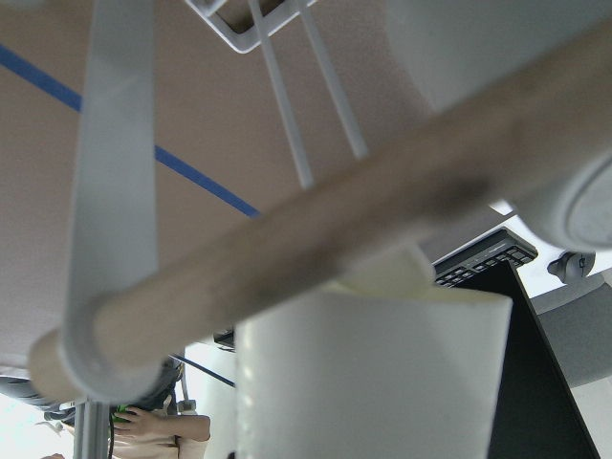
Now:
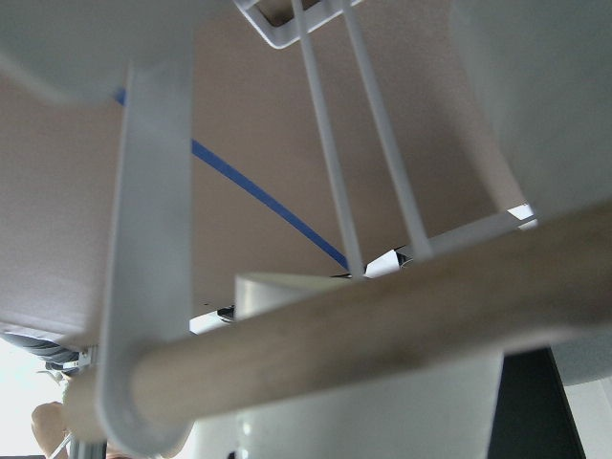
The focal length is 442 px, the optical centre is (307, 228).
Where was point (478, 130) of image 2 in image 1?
hidden
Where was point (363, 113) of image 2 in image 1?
[334, 114]
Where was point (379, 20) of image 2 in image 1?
[337, 20]
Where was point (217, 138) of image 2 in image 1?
[193, 150]
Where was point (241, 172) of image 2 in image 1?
[221, 184]
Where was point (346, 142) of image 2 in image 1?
[321, 145]
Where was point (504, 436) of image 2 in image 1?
[510, 431]
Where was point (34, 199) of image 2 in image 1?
[17, 228]
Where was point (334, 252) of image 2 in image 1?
hidden
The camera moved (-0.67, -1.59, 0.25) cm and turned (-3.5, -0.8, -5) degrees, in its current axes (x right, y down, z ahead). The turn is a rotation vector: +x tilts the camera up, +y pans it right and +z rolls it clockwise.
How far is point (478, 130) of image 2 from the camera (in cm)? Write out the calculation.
In image 1: hidden, so can't triangulate
Depth by eye ≈ 29.3 cm
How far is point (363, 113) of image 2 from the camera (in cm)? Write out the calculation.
In image 1: (334, 114)
Lens distortion: small
Without the rotation = (334, 114) rotated by (3.5, 0.8, 5) degrees = (352, 88)
Shift in y = 88 - 113 = -25 px
Pixels from centre = 88 - 228 = -140 px
Depth = (focal length · move down - pixels from centre · move ahead) / shift = (442 · (-1.59) - (-140) · 0.25) / (-25) = (-702.78 - (-35)) / (-25) = -667.78 / (-25) = 26.7 cm
